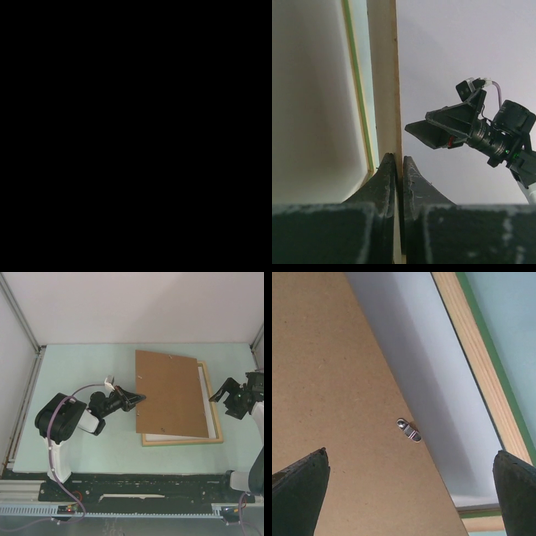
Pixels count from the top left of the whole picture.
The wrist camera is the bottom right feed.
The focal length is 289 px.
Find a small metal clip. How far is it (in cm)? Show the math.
Location: (409, 429)
Opposite edges: (398, 419), (419, 441)
Size in the image = sqrt((419 - 398)**2 + (441 - 419)**2) = 30 px
Actual size ~ 2.3 cm
Distance = focal length * actual size / size in the image = 289 * 2.3 / 30 = 22.2 cm
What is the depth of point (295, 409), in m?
0.24
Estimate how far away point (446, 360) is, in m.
0.24
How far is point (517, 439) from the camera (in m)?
0.22
